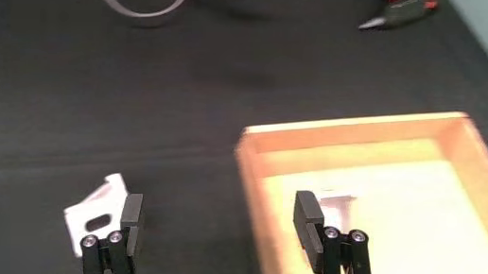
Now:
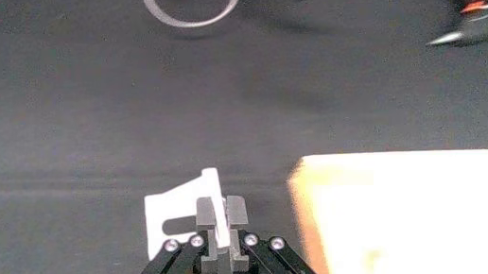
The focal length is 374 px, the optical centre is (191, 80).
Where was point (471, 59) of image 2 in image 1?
[393, 40]
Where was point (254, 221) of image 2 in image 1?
[205, 186]
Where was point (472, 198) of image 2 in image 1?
[389, 157]
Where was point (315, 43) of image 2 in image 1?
[259, 30]
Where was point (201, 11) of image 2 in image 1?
[155, 3]
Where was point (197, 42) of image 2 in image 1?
[152, 32]
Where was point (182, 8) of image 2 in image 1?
[137, 0]
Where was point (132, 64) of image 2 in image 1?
[92, 53]
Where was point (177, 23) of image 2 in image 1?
[132, 13]
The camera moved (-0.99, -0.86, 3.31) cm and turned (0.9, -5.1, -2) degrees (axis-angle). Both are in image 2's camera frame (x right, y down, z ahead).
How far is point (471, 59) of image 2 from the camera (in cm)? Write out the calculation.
Match in image 1: (393, 40)
Lens distortion: small
Without the rotation = (393, 40) rotated by (-0.9, 5.1, 2) degrees = (439, 52)
Parallax in x = 439 - 471 = -32 px
Pixels from centre = 439 - 191 = 248 px
Depth = (focal length * move right - pixels from centre * move ahead) / parallax = (374 * (-0.99) - 248 * 3.31) / (-32) = (-370.26 - 820.88) / (-32) = -1191.14 / (-32) = 37.2 cm
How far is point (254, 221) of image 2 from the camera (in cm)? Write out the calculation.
Match in image 1: (205, 186)
Lens distortion: small
Without the rotation = (205, 186) rotated by (-0.9, 5.1, 2) degrees = (235, 194)
Parallax in y = 194 - 221 = -27 px
Pixels from centre = 194 - 80 = 114 px
Depth = (focal length * move down - pixels from centre * move ahead) / parallax = (374 * (-0.86) - 114 * 3.31) / (-27) = (-321.64 - 377.34) / (-27) = -698.98 / (-27) = 25.9 cm
